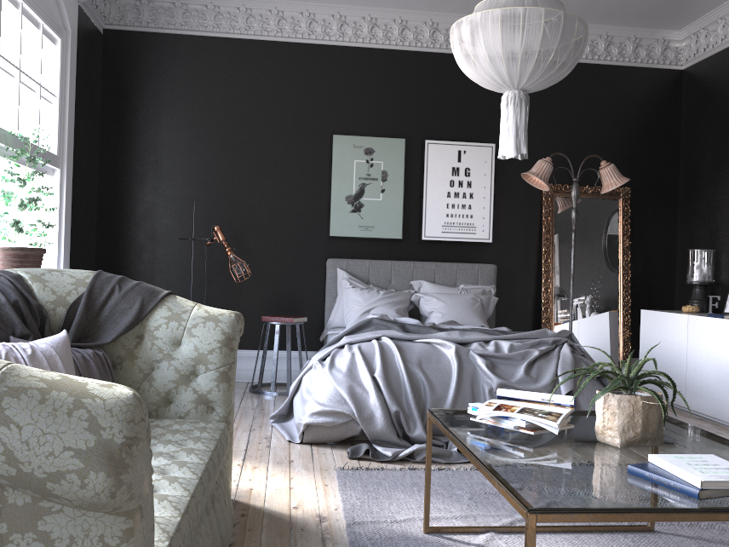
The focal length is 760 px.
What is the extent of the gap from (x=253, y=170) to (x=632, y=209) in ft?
13.5

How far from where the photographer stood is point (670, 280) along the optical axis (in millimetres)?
8264

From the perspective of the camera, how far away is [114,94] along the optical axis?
25.1 ft

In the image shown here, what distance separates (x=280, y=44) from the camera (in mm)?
7824

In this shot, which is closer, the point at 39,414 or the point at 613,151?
the point at 39,414

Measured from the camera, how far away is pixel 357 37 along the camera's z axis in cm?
786

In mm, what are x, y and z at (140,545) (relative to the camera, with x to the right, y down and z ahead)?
(-450, 546, 1528)

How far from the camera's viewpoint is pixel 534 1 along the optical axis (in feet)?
13.3

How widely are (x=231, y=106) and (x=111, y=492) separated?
6.84 metres

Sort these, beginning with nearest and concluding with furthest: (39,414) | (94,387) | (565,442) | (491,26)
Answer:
(39,414) → (94,387) → (565,442) → (491,26)

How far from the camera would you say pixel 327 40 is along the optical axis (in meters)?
7.85

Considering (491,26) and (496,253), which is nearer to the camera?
(491,26)

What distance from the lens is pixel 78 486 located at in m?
1.32

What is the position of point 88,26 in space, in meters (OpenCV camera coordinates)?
(-2.58, -2.31, 7.13)

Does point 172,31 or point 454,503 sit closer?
point 454,503

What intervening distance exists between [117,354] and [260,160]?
4427 mm

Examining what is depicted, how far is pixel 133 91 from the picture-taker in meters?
7.68

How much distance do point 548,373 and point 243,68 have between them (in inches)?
179

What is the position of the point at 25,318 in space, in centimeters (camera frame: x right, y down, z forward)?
(-148, 20, 334)

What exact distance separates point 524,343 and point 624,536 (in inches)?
84.8

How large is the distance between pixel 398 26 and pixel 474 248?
8.04 ft

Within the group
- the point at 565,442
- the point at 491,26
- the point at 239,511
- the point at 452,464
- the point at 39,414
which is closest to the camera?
the point at 39,414

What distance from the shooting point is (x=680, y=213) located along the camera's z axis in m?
8.23
